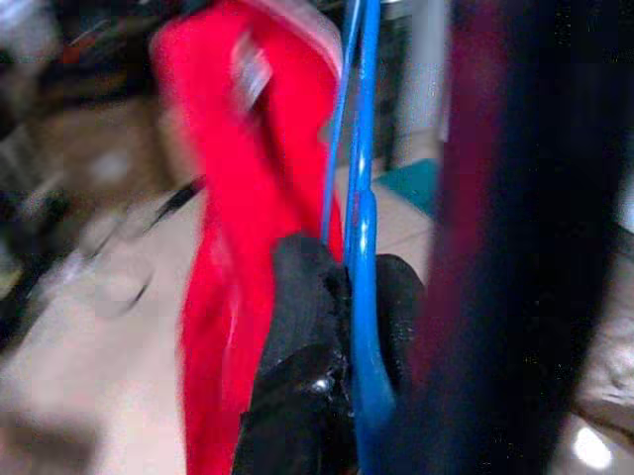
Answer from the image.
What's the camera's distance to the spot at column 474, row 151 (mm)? 80 millimeters.
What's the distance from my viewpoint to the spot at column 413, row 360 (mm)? 65 millimeters.
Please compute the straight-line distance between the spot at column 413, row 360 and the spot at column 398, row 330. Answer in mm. 7 millimeters.
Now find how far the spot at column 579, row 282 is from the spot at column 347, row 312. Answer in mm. 35 millimeters.
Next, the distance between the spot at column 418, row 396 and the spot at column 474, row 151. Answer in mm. 48 millimeters.
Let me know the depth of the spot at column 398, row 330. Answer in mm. 71 millimeters.
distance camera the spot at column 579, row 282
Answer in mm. 58 millimeters.
